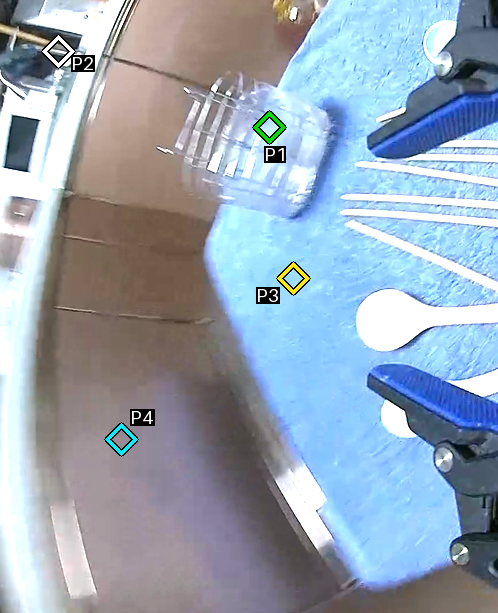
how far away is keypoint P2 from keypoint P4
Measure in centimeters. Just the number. 139.7
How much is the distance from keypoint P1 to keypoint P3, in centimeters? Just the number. 17.8
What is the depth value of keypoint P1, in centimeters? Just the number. 33.3
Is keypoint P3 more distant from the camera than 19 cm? yes
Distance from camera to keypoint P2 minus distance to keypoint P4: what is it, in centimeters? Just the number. 53.9
